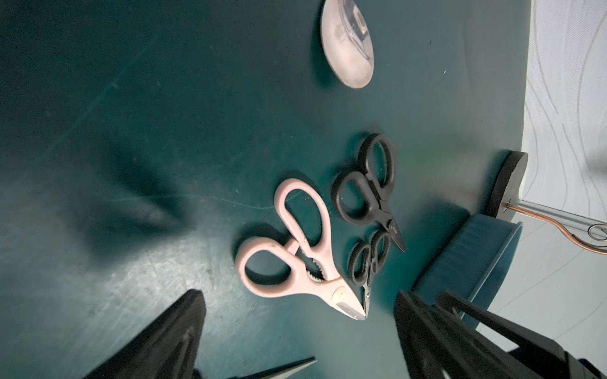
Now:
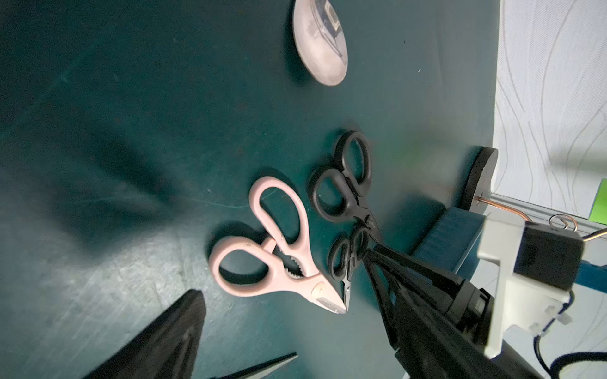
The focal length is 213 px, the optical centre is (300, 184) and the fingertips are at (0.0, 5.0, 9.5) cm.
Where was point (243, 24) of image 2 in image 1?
[273, 29]
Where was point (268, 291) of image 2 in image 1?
[290, 293]
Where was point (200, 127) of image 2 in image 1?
[231, 130]
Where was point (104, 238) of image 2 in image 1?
[142, 236]
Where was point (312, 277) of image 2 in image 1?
[333, 281]
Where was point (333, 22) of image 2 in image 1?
[361, 26]
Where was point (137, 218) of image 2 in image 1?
[174, 216]
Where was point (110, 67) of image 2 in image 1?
[154, 73]
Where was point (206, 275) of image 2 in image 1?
[232, 274]
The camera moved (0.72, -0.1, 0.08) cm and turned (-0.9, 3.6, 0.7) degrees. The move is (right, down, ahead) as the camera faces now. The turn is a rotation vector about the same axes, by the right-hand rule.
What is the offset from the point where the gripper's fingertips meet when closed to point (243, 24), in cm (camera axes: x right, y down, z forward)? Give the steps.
In image 1: (273, 29)
Lens distortion: small
Without the rotation = (273, 29) rotated by (0.9, -3.6, -0.7) degrees = (257, 23)
Parallax in x = 257 − 243 = 14 px
Pixels from centre = 257 − 300 = -43 px
Depth = (focal length × move right − pixels from centre × move ahead) / parallax = (213 × 0.72 − (-43) × 0.08) / 14 = (153.36 − (-3.44)) / 14 = 156.8 / 14 = 11.2 cm
Right of the camera ≈ -3.0 cm
Down from the camera ≈ -7.9 cm
From the fingertips = (right, down, depth) − fingertips = (-3.0, -7.9, 11.2) − (0.0, 5.0, 9.5) = (-3.0, -12.9, 1.7) cm
Would closing now pinch that exact spot? no
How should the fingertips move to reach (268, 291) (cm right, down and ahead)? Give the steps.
In image 1: (290, 293)
Lens distortion: small
Without the rotation = (290, 293) rotated by (0.9, -3.6, -0.7) degrees = (278, 290)
Parallax in x = 278 − 268 = 10 px
Pixels from centre = 278 − 300 = -22 px
Depth = (focal length × move right − pixels from centre × move ahead) / parallax = (213 × 0.72 − (-22) × 0.08) / 10 = (153.36 − (-1.76)) / 10 = 155.12 / 10 = 15.5 cm
Right of the camera ≈ -2.3 cm
Down from the camera ≈ 7.3 cm
From the fingertips = (right, down, depth) − fingertips = (-2.3, 7.3, 15.5) − (0.0, 5.0, 9.5) = (-2.3, 2.3, 6.0) cm
Would closing now pinch that exact spot? no
